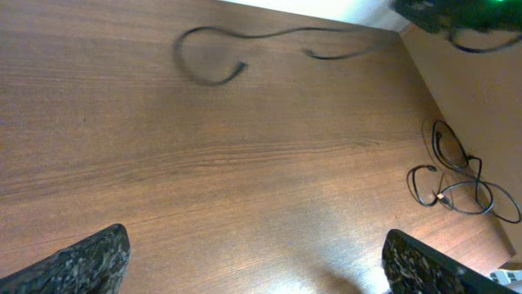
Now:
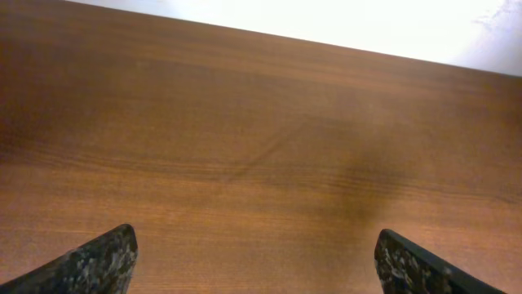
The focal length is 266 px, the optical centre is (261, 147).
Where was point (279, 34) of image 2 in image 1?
out of view
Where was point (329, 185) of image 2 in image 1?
[204, 167]
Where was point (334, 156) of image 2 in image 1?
[207, 132]
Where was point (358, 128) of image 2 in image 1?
[230, 95]
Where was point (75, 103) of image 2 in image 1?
out of view
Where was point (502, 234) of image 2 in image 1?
[360, 176]
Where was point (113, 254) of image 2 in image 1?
on the gripper
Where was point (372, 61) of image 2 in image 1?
[239, 14]
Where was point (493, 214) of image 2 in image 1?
[354, 159]
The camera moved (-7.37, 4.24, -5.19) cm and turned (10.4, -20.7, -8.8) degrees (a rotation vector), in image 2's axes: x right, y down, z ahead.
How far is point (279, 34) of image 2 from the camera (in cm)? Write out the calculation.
Match in image 1: out of view, so can't triangulate
Estimated depth ~ 70.2 cm
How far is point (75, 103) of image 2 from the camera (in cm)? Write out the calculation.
Match in image 1: out of view, so can't triangulate
Estimated depth ~ 49.8 cm
